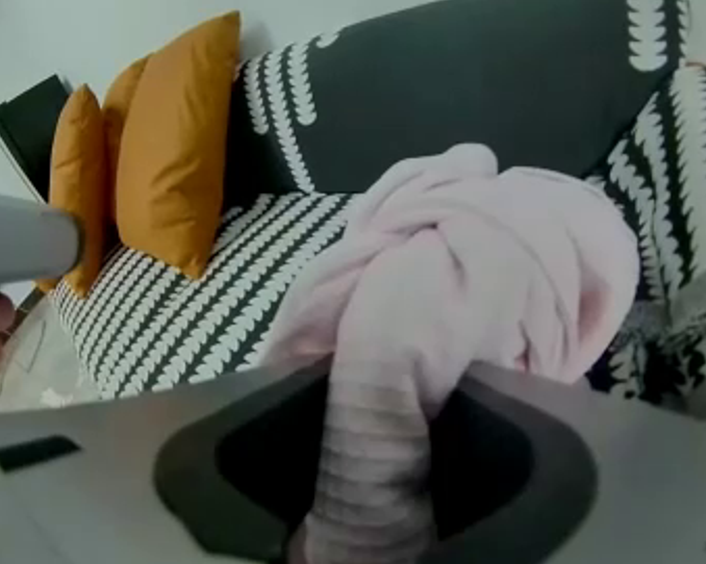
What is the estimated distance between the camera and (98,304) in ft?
2.148

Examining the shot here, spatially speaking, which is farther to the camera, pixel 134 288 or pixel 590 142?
pixel 134 288

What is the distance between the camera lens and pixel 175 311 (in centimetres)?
52.7

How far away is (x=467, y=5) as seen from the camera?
0.289 meters

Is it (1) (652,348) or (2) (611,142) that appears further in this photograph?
(2) (611,142)

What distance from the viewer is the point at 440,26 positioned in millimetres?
317

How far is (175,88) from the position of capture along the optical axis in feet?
1.586

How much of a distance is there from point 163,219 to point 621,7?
0.771 metres

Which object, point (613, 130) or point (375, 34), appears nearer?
point (613, 130)

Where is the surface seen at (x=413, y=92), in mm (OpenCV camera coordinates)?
(86, -270, 393)

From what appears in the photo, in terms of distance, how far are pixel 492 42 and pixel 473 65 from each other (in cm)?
4.0

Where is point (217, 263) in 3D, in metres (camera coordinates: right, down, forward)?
(-0.252, -0.027, 0.580)

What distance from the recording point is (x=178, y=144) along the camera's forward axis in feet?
1.647

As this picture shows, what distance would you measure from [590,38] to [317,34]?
1.481 ft

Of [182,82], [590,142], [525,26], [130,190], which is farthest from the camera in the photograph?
[130,190]

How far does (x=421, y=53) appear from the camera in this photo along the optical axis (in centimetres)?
35.1

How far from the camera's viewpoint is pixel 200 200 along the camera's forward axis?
0.558 meters

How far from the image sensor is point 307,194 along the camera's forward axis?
2.165 ft

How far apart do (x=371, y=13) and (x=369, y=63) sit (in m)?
0.103

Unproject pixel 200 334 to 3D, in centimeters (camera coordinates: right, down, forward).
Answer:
(-22.3, 8.3, 46.5)

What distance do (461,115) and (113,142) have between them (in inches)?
33.27

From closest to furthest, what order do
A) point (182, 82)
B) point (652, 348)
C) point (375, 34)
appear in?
1. point (652, 348)
2. point (375, 34)
3. point (182, 82)

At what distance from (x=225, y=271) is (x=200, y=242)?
87 mm
